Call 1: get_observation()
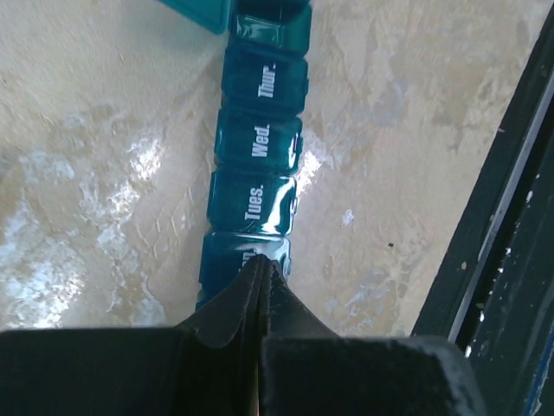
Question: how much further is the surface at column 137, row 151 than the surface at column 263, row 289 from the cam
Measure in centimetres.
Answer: 5.4 cm

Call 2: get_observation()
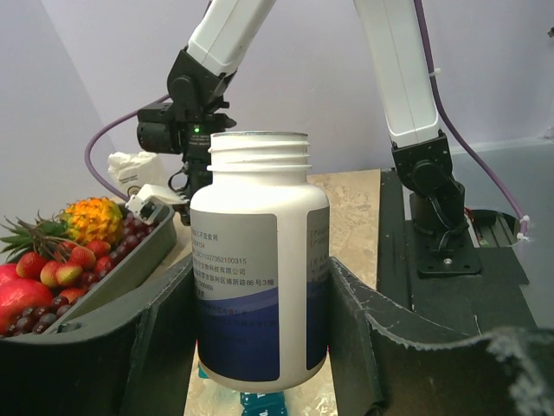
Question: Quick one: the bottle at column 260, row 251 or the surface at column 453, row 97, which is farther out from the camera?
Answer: the surface at column 453, row 97

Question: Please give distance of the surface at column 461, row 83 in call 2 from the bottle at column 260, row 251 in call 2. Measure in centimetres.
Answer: 68.0 cm

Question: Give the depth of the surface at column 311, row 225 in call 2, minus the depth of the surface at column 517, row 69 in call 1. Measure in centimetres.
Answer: -12.7 cm

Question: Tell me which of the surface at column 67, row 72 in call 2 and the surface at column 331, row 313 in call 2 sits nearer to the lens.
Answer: the surface at column 331, row 313 in call 2

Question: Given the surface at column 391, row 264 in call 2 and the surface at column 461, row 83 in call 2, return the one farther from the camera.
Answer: the surface at column 461, row 83 in call 2

